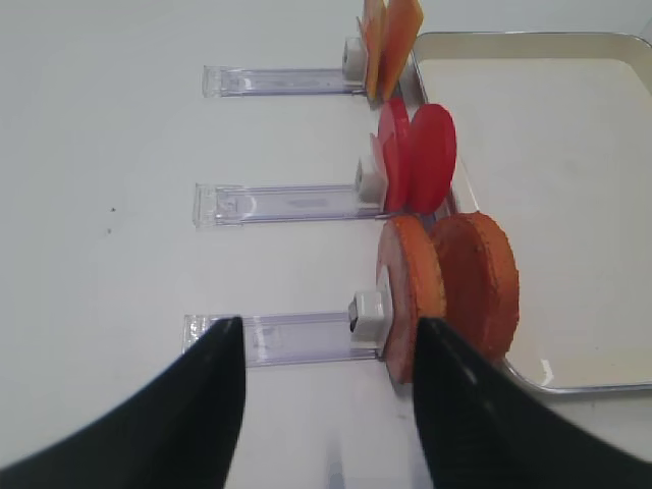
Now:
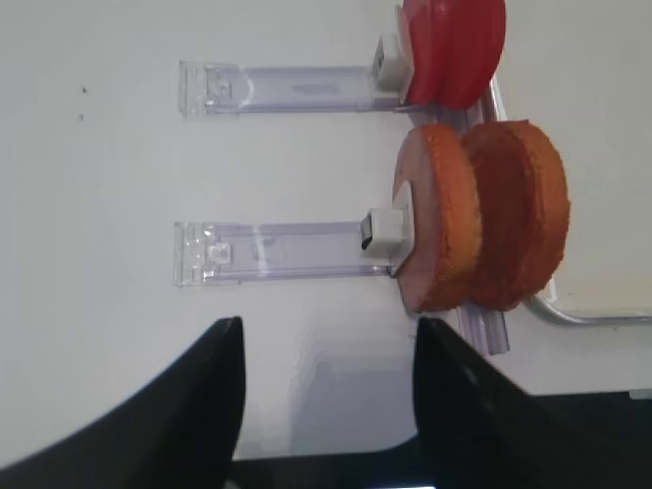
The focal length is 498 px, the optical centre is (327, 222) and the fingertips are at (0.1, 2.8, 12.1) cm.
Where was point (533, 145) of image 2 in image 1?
[482, 227]
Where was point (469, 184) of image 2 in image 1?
[431, 257]
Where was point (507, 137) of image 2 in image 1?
[462, 223]
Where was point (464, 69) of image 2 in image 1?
[426, 179]
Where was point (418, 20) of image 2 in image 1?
[388, 144]
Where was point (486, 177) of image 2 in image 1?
[450, 260]
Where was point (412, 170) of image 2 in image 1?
[387, 255]
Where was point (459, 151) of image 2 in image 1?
[422, 231]
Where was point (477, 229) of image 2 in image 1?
[441, 293]
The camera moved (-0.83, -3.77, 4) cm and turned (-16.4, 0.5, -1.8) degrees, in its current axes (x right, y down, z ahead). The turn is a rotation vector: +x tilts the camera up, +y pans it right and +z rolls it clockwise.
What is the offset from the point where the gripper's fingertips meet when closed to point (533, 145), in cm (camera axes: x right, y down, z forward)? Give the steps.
Same point in image 1: (482, 227)
Lens distortion: small
Corrected for the turn = (482, 227) rotated by (16.4, -0.5, 1.8) degrees = (485, 86)
Disparity in y = 86 − 145 = -59 px
Pixels from centre = 86 − 222 = -136 px
Depth = (focal length × move down − pixels from centre × move ahead) ÷ disparity = (498 × (-3.77) − (-136) × 4) ÷ (-59) = (-1877.46 − (-544)) ÷ (-59) = -1333.46 ÷ (-59) = 22.6 cm
Right of the camera = (x − centre x) × depth ÷ focal length = (533 − 327) × 22.6 ÷ 498 = 9.3 cm
Down from the camera = (y − centre y) × depth ÷ focal length = (145 − 222) × 22.6 ÷ 498 = -3.5 cm
From the fingertips = (right, down, depth) − fingertips = (9.3, -3.5, 22.6) − (0.1, 2.8, 12.1) = (9.2, -6.3, 10.5) cm
Between the fingers? no
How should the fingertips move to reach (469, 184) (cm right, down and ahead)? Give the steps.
Same point in image 1: (431, 257)
Lens distortion: small
Corrected for the turn = (431, 257) rotated by (16.4, -0.5, 1.8) degrees = (430, 116)
Disparity in y = 116 − 184 = -68 px
Pixels from centre = 116 − 222 = -106 px
Depth = (focal length × move down − pixels from centre × move ahead) ÷ disparity = (498 × (-3.77) − (-106) × 4) ÷ (-68) = (-1877.46 − (-424)) ÷ (-68) = -1453.46 ÷ (-68) = 21.4 cm
Right of the camera = (x − centre x) × depth ÷ focal length = (469 − 327) × 21.4 ÷ 498 = 6.1 cm
Down from the camera = (y − centre y) × depth ÷ focal length = (184 − 222) × 21.4 ÷ 498 = -1.6 cm
From the fingertips = (right, down, depth) − fingertips = (6.1, -1.6, 21.4) − (0.1, 2.8, 12.1) = (6.0, -4.4, 9.3) cm
Between the fingers? no
